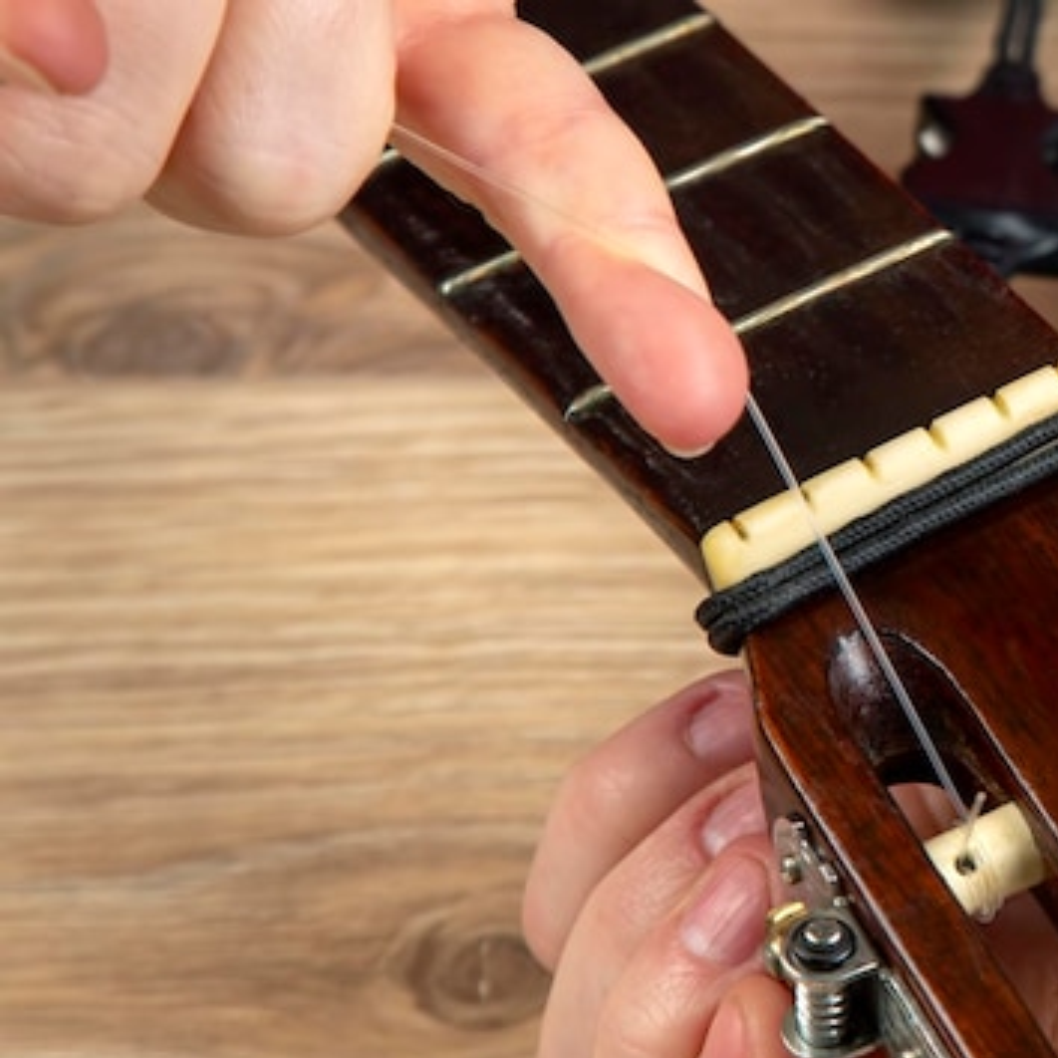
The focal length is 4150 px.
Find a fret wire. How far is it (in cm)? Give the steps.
Position in the image: (670, 183)
Opposite edges: (437, 291), (823, 118)
Size in the image = √((823 − 437)² + (291 − 118)²) = 423 px
Actual size ≈ 5.4 cm
Depth = focal length × actual size / size in the image = 4150 × 5.4 / 423 = 53.0 cm
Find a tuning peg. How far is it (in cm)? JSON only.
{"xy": [829, 1050], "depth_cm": 43.9}
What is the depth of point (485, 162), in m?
0.460
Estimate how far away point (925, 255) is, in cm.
50.8
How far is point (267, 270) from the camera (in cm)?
65.4
